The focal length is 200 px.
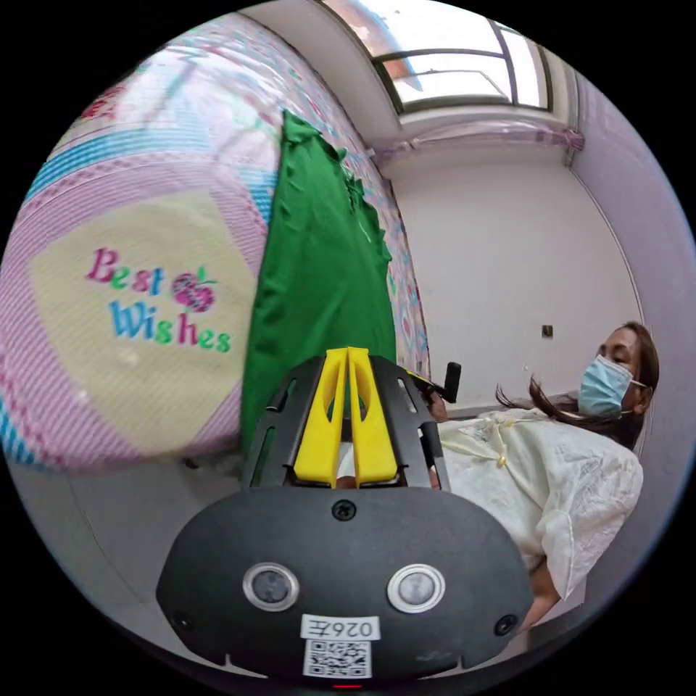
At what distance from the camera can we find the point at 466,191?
1.44 m

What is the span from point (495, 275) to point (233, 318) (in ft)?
6.15

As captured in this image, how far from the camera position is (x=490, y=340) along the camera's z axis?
4.616 feet

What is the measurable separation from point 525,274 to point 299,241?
6.183 ft

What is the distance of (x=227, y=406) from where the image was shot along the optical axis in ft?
0.55

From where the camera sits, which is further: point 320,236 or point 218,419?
point 320,236

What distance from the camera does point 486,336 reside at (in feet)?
4.66

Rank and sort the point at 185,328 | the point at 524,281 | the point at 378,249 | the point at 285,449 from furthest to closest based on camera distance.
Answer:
the point at 524,281 > the point at 378,249 > the point at 185,328 > the point at 285,449

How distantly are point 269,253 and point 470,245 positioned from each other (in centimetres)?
186.2

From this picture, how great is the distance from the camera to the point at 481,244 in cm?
142.8

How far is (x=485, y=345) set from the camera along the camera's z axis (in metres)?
1.42

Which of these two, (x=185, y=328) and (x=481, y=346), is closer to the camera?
(x=185, y=328)

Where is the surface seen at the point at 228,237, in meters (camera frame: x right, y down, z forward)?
(-0.138, -0.129, 0.180)

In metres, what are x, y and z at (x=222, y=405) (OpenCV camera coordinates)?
(-0.121, 0.048, 0.165)

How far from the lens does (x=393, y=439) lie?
72 millimetres

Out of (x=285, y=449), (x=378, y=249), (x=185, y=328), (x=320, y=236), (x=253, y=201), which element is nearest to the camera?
(x=285, y=449)

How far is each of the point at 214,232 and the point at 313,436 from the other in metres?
0.22

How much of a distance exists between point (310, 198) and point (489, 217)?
6.332ft

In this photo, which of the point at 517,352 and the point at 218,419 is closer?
the point at 218,419

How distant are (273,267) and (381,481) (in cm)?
26.0

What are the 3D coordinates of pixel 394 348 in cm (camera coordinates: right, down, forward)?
(14.6, -2.0, 72.6)

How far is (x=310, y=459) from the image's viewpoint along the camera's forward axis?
65 mm

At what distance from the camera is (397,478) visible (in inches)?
2.49
